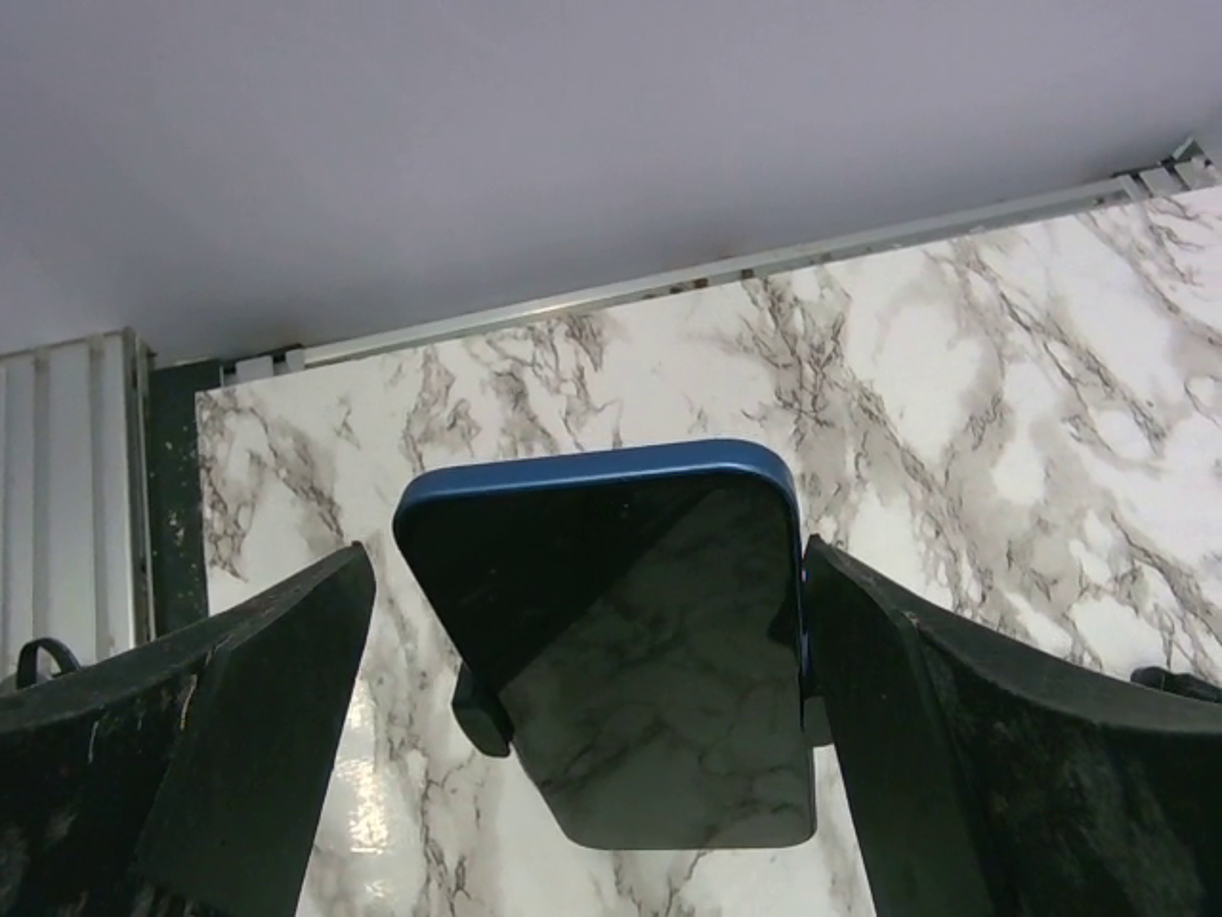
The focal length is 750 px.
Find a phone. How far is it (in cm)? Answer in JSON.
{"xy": [613, 591], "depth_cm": 13.7}
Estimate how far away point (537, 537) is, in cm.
13.0
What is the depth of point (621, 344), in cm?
44.9
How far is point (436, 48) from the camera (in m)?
0.33
